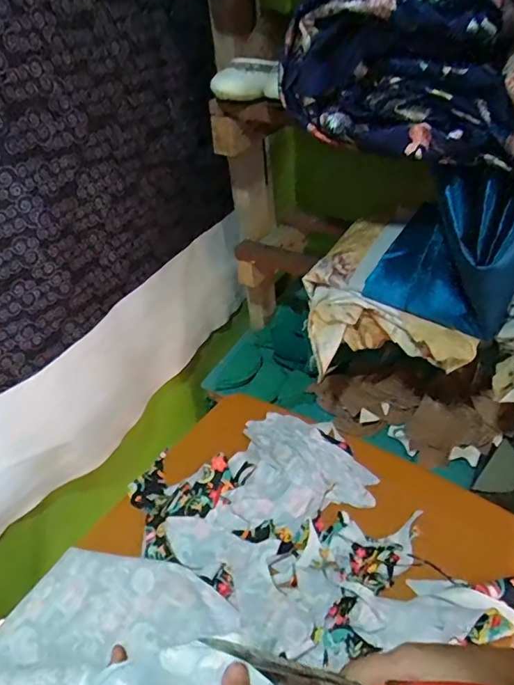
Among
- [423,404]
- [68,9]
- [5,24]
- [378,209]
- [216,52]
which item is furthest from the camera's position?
[378,209]

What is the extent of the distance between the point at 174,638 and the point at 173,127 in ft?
2.285

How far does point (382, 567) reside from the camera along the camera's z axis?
58.1 centimetres

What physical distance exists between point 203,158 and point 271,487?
542 millimetres

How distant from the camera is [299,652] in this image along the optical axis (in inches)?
20.22

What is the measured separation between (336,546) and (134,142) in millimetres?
616

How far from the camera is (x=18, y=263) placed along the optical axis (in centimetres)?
60.1

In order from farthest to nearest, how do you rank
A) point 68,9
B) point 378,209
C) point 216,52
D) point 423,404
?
point 378,209
point 423,404
point 216,52
point 68,9

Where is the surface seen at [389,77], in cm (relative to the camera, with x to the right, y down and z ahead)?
(15.0, -29.9, 55.0)

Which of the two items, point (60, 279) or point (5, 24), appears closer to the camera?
point (5, 24)

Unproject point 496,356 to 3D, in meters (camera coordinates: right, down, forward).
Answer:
(0.381, 0.022, 0.788)

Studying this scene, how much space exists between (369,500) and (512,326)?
0.285 metres

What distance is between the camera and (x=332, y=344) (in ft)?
2.390

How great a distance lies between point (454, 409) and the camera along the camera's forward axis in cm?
83.9

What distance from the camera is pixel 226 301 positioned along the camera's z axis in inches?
41.12

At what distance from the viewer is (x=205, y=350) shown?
1048 millimetres

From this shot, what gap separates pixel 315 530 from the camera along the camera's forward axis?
24.57 inches

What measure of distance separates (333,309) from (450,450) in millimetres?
318

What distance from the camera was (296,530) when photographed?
0.634 m

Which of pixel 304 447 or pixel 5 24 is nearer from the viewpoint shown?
pixel 5 24

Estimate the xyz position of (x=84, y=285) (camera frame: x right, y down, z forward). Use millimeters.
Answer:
(-246, -82, 699)

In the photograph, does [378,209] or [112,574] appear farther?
[378,209]

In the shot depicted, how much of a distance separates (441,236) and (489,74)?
0.218 metres
